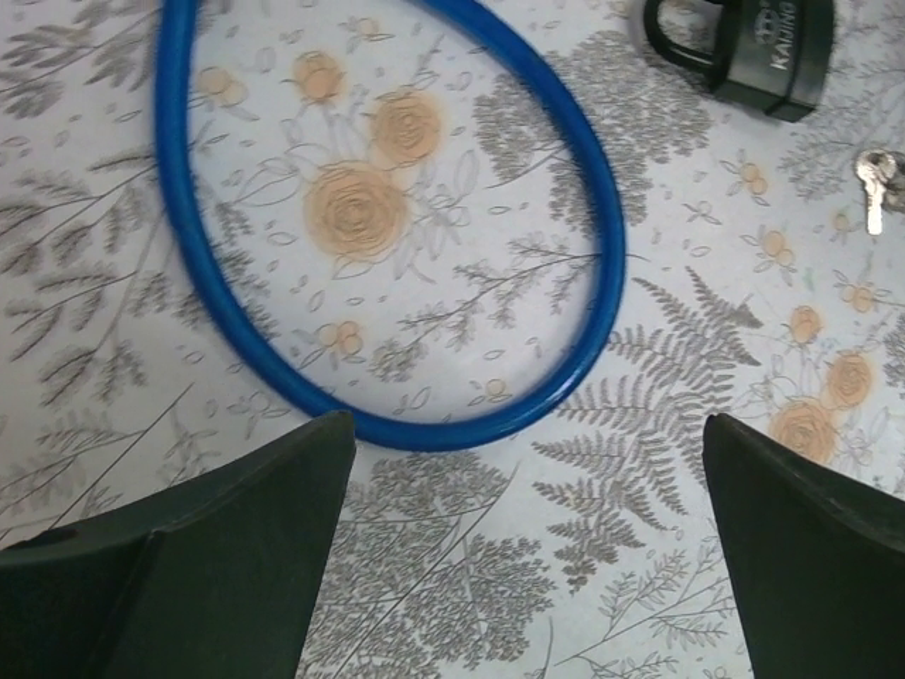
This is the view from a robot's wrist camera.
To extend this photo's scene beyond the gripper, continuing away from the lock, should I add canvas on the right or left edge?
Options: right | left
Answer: left
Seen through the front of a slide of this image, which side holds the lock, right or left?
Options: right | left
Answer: right
